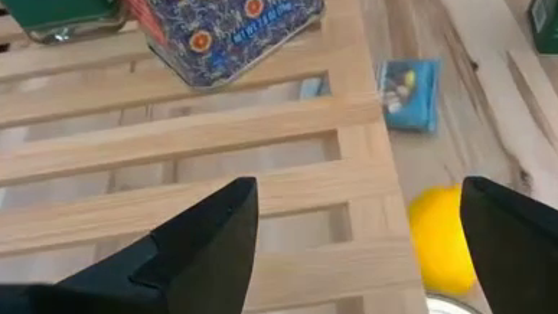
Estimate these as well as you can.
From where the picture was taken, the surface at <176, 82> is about 18.0 cm away.
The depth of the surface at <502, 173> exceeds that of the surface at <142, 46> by 12.2 cm.
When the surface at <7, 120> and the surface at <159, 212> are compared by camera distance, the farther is the surface at <7, 120>.
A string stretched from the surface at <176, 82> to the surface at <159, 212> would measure 5.5 cm.
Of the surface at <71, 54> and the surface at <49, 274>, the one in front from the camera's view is the surface at <71, 54>.
